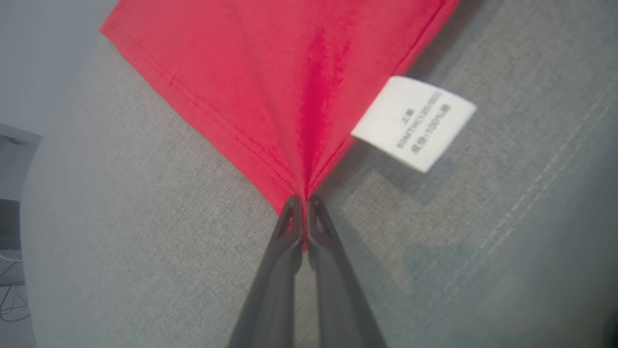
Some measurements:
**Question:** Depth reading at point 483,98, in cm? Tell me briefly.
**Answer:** About 11.2 cm from the camera.

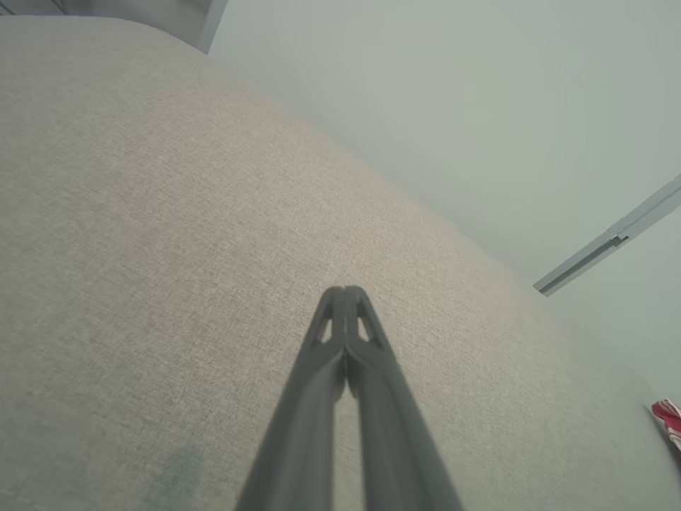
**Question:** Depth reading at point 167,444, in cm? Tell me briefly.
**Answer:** About 15.5 cm from the camera.

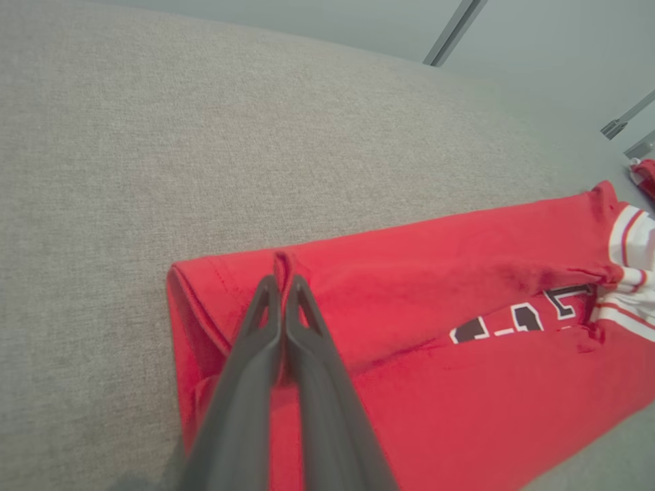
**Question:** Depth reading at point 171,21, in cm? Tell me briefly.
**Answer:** About 25.6 cm from the camera.

